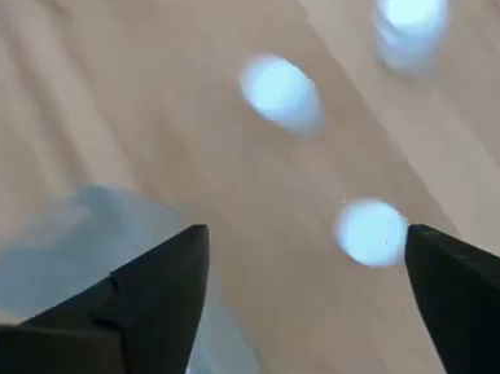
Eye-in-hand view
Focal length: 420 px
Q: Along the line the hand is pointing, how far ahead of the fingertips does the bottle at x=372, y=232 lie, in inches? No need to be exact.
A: 5 in
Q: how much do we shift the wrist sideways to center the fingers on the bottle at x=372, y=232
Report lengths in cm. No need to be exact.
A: right: 5 cm
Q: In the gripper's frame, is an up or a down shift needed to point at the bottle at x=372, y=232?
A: down
